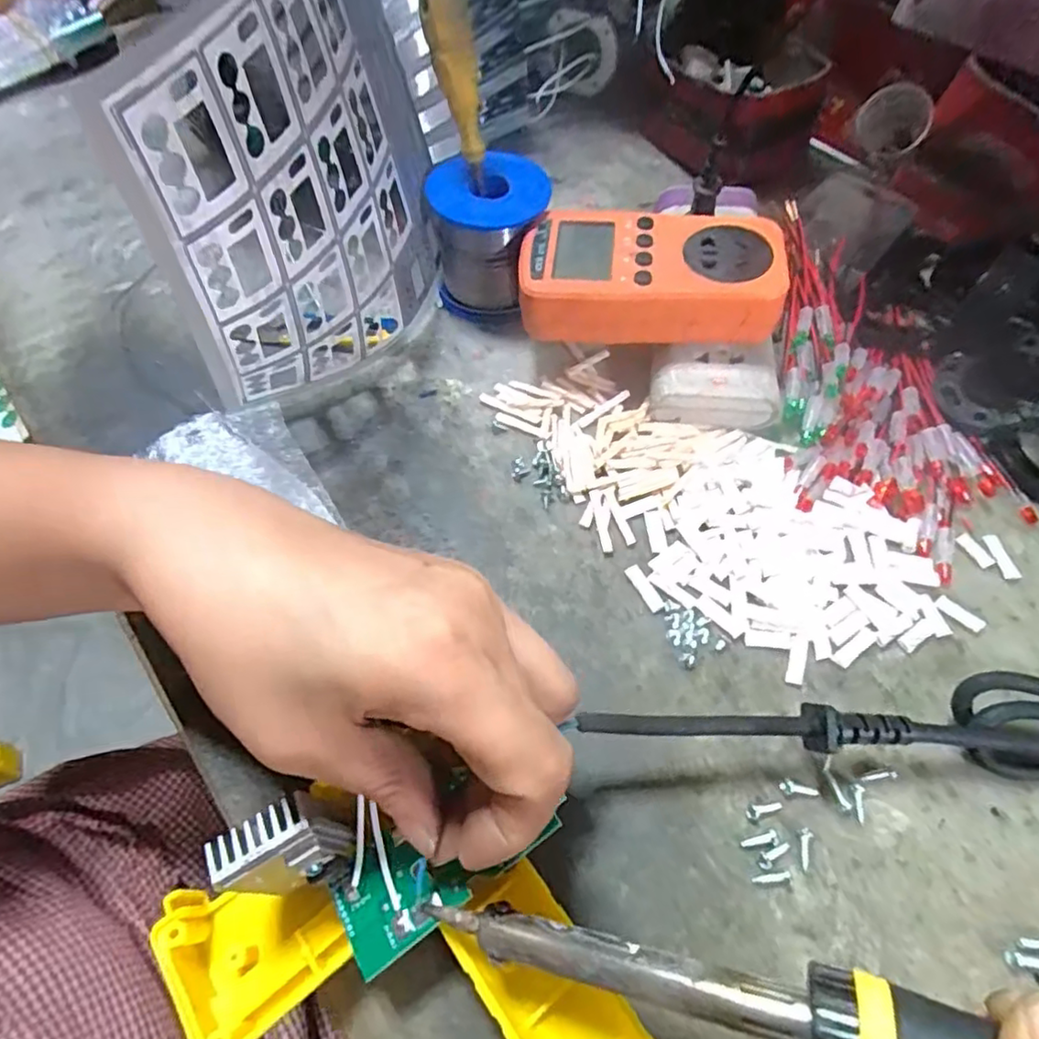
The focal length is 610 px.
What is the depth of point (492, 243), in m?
0.32
